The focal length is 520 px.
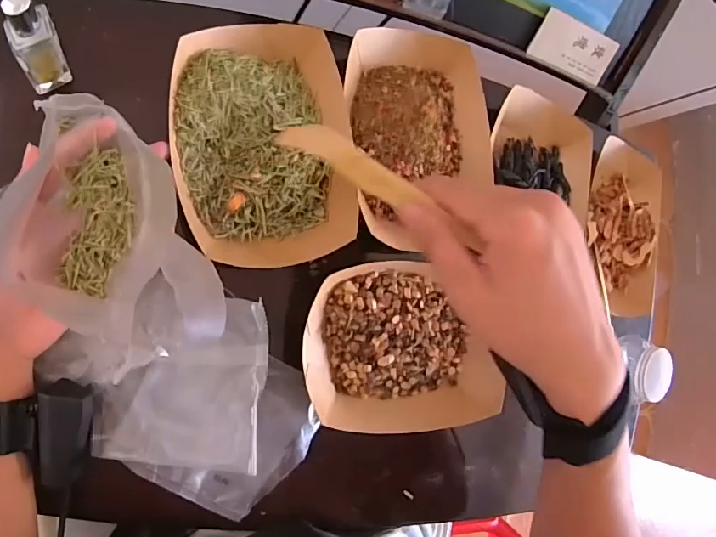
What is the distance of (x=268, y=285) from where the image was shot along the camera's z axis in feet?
1.308

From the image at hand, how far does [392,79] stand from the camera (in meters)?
0.396

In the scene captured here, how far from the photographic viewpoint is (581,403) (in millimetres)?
239

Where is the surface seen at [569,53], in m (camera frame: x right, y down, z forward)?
(0.219, -0.214, 0.462)

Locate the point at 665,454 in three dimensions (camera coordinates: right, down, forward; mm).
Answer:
(1084, 593, 1482)

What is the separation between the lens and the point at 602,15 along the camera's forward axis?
1.435 feet

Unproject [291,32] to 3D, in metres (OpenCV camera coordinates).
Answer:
(-0.042, -0.171, 0.350)

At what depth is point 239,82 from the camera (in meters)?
0.337

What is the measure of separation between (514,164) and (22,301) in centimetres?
38.7

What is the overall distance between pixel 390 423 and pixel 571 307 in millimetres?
182

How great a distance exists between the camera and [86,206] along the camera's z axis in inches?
10.23

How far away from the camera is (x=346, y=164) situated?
30.0 centimetres

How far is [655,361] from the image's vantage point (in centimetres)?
44.9

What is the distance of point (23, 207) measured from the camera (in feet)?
0.731
